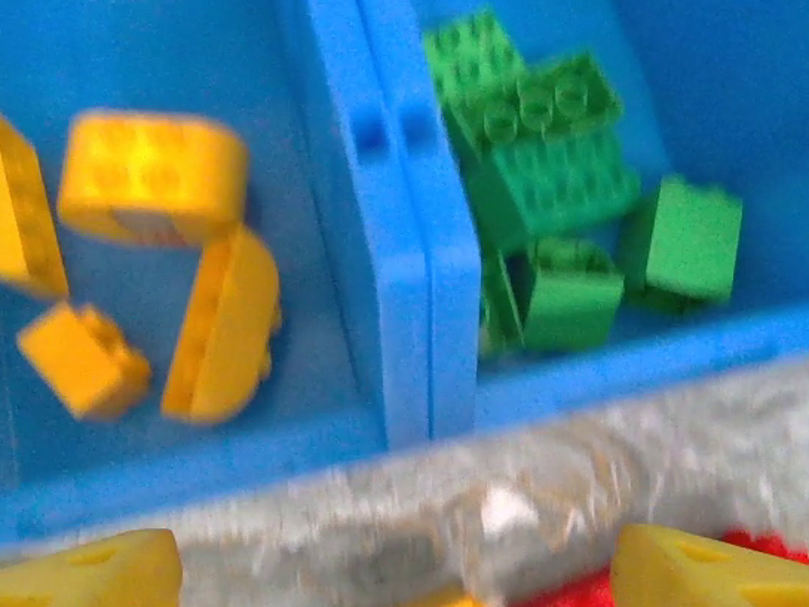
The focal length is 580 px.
Input: If the image were flipped top to bottom before planning, on which side, right or left, would the orange-yellow lego located at (74,348) appear?
Output: left
Input: If each object's y is its pixel distance from the top edge of the image, which is farther from zero, the yellow lego located at (2,229) or the orange-yellow lego located at (74,348)?
Output: the orange-yellow lego
